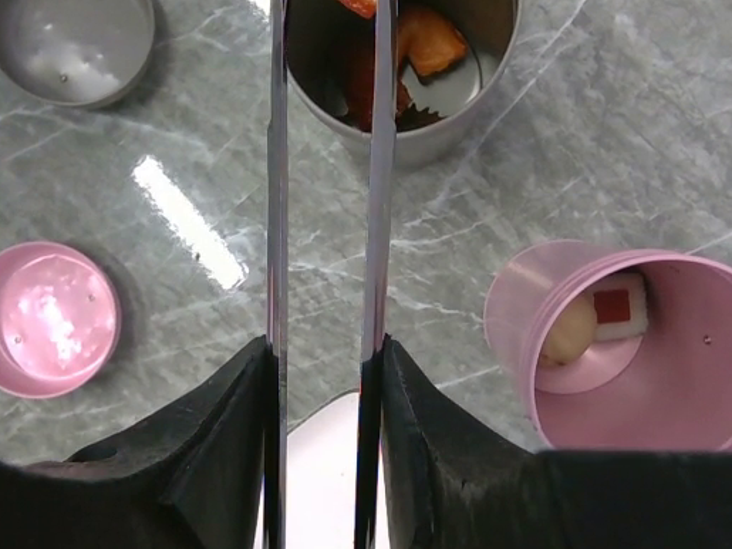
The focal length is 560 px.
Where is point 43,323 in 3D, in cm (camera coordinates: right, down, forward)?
(-24.3, 3.7, 40.9)

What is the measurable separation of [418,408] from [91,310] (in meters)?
0.379

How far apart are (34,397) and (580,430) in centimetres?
36.4

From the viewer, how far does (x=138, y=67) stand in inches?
14.78

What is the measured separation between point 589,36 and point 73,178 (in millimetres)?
375

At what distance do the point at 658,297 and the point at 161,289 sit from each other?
337 millimetres

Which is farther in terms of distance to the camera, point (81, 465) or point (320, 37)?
point (320, 37)

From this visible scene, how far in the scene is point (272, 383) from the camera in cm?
13.3

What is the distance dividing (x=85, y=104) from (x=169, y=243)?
11.1 cm

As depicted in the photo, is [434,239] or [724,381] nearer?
[724,381]

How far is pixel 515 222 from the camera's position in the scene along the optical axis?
383mm

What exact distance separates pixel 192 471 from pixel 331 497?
35.8cm

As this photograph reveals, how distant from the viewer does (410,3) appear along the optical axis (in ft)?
1.138

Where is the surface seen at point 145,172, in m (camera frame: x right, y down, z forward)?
(-0.161, -0.074, 0.403)

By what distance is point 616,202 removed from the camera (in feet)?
1.234

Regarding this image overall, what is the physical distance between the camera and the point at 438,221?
0.388m

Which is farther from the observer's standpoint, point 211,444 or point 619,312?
point 619,312

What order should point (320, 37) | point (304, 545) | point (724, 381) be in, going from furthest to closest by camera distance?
point (304, 545)
point (320, 37)
point (724, 381)

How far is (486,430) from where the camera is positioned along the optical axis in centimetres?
8.7

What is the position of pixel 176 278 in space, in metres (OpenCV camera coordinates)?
(-0.140, 0.003, 0.408)

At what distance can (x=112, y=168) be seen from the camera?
0.404 metres

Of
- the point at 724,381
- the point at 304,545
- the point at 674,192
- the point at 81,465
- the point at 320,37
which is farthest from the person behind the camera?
the point at 304,545

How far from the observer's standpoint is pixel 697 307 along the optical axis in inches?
11.65
